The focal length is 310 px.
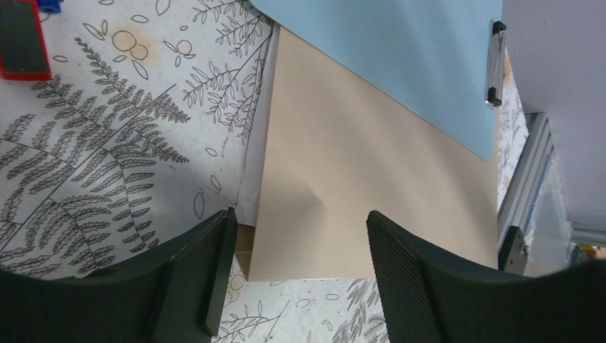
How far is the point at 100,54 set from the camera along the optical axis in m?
0.119

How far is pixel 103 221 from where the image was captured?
12.2 centimetres

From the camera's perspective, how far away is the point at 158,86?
0.434 feet

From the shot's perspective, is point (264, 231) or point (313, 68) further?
point (313, 68)

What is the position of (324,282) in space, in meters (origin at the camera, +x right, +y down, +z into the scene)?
(0.013, 0.070, 0.199)

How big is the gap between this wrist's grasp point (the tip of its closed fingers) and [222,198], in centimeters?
3.9

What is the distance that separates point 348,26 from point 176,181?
0.472ft

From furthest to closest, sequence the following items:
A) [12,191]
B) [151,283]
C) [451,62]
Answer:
[451,62] > [12,191] > [151,283]

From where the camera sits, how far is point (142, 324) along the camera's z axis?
2.55 inches

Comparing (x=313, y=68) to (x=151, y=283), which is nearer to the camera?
(x=151, y=283)

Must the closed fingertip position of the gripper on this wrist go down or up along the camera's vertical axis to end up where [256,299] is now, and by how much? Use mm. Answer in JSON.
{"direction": "down", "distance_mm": 49}

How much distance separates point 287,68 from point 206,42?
4.3cm

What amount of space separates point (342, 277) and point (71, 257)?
13.4cm

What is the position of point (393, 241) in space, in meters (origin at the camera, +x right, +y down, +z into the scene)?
(0.030, 0.023, 0.105)

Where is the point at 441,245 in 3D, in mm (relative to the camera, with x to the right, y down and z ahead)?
(117, 60, 262)

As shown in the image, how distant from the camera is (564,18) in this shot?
0.392 m

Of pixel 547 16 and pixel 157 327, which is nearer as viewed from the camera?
pixel 157 327

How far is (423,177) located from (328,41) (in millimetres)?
131

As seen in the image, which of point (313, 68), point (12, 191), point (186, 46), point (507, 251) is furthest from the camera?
point (507, 251)

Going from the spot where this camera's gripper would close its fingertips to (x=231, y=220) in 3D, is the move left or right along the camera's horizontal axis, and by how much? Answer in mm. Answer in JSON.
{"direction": "left", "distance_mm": 31}

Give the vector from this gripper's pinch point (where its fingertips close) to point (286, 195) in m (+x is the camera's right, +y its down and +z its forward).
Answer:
(-0.007, -0.008, 0.010)

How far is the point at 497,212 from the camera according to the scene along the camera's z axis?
341mm

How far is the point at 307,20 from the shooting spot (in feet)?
0.578

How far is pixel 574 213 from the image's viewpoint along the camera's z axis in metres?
0.601

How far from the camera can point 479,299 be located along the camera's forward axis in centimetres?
5.4

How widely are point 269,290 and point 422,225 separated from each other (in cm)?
13.6

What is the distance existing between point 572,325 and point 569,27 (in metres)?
0.518
